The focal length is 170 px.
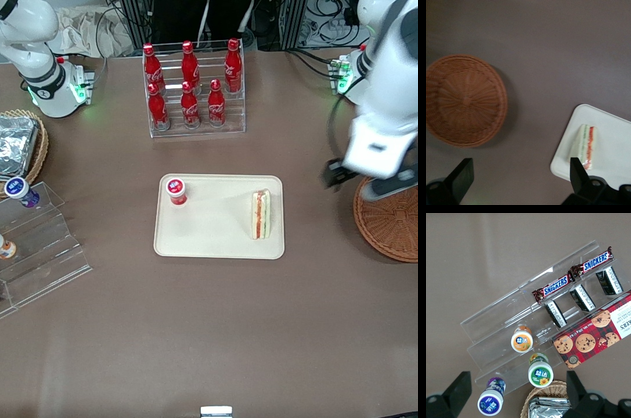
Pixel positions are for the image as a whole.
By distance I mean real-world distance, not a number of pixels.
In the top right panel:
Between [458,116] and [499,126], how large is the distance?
0.155 m

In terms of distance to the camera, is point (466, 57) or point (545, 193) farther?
point (545, 193)

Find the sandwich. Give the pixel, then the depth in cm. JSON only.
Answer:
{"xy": [585, 143], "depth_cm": 53.5}

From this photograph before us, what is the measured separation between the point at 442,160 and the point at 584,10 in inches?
27.77

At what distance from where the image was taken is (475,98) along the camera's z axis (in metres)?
0.572

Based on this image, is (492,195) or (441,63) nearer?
(441,63)

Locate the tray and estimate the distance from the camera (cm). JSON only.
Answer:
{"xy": [630, 145], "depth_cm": 51.6}

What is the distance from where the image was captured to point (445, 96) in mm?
584

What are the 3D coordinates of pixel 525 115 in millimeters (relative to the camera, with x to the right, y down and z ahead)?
(-10, 45, 563)

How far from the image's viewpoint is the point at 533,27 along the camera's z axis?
53.6cm

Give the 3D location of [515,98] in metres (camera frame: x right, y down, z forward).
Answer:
(-0.044, -0.015, 0.563)

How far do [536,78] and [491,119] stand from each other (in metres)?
0.202

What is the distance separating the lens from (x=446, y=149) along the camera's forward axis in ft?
2.023

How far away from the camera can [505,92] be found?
0.514m

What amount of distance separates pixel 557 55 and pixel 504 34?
190mm

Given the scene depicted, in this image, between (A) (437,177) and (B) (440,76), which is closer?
(B) (440,76)

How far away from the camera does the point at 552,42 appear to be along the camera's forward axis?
0.530 metres

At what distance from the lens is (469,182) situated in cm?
14.9

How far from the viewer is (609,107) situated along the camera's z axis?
0.518m

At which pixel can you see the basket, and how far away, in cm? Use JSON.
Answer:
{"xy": [461, 99], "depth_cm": 57.9}
